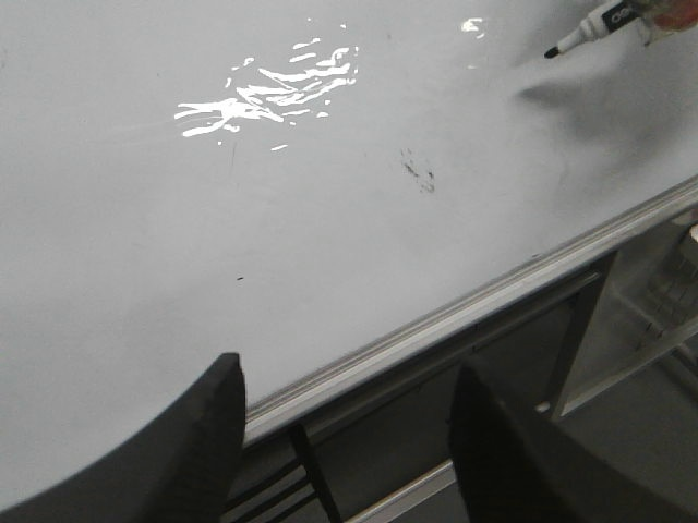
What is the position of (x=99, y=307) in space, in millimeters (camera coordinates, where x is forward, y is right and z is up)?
(257, -118, -32)

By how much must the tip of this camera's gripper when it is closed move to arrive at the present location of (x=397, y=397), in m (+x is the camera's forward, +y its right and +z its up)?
(0.370, 0.044, -0.109)

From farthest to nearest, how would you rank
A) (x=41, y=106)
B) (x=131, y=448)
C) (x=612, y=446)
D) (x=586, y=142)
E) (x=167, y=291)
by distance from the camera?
(x=612, y=446)
(x=586, y=142)
(x=167, y=291)
(x=41, y=106)
(x=131, y=448)

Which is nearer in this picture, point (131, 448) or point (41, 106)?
point (131, 448)

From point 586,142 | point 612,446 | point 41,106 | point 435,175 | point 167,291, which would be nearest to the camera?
point 41,106

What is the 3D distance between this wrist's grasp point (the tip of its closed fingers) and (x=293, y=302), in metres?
0.17

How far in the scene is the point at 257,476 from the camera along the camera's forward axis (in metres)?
0.40

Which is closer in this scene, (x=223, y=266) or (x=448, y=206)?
(x=223, y=266)

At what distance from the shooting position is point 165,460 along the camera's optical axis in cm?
7.3

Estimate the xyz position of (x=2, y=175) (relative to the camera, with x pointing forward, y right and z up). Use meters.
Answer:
(0.234, -0.150, 0.027)

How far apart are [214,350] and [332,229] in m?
0.09

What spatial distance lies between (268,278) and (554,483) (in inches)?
8.76

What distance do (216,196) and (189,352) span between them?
0.08 metres

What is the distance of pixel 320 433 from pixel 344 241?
0.20 metres

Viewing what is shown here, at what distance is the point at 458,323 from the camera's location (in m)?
0.32

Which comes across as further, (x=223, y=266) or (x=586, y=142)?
(x=586, y=142)

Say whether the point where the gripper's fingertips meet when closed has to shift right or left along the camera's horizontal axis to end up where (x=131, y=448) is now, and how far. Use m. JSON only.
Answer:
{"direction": "left", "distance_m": 0.030}

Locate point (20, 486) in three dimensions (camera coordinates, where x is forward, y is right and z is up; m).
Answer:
(0.259, -0.158, -0.118)

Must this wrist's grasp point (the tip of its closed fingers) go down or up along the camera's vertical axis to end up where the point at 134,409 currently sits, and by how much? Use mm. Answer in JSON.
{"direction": "down", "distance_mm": 52}

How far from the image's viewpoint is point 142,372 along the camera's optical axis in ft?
0.88

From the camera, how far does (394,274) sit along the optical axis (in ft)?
1.01

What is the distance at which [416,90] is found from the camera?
0.29 metres

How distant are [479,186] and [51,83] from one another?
22.3cm

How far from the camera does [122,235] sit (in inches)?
10.01

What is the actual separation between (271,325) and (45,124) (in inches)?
5.56

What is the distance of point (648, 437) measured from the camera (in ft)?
3.61

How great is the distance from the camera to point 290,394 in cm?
29.8
